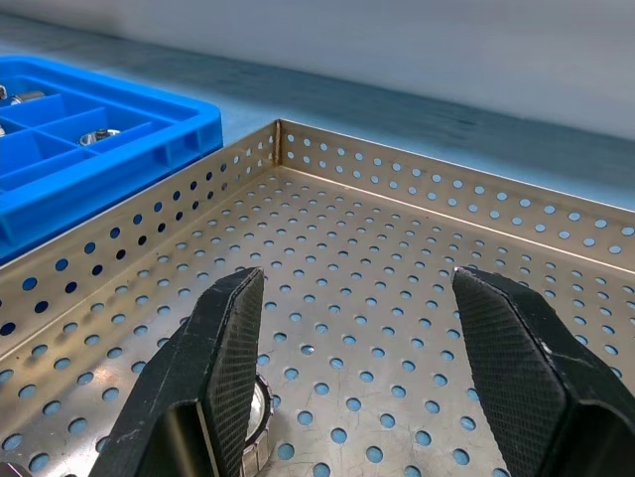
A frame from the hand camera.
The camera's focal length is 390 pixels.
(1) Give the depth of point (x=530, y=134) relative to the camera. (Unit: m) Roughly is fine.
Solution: 0.42 m.
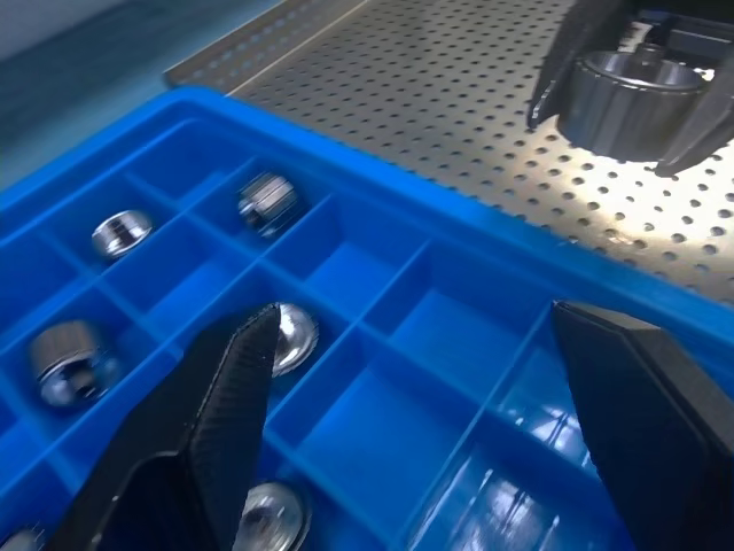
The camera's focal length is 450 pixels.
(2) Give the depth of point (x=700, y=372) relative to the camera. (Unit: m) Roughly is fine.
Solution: 0.07 m.
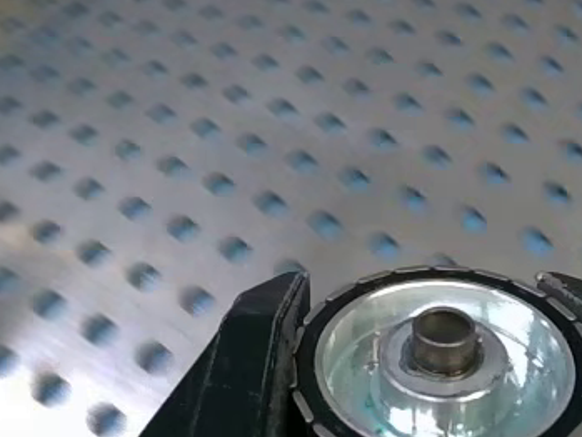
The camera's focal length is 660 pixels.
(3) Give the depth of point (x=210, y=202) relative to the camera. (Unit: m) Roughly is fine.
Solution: 0.17 m.
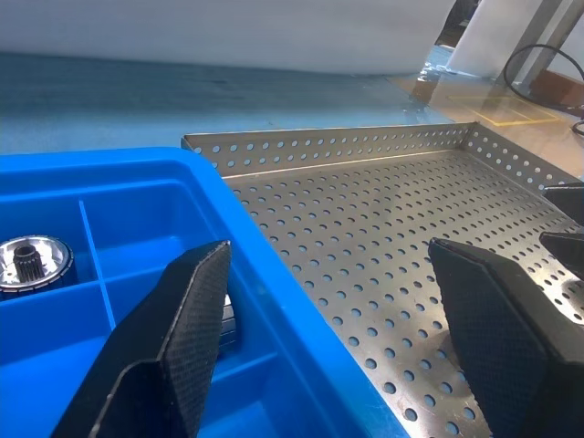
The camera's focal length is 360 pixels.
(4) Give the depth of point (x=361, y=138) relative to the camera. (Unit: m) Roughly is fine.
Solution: 0.39 m.
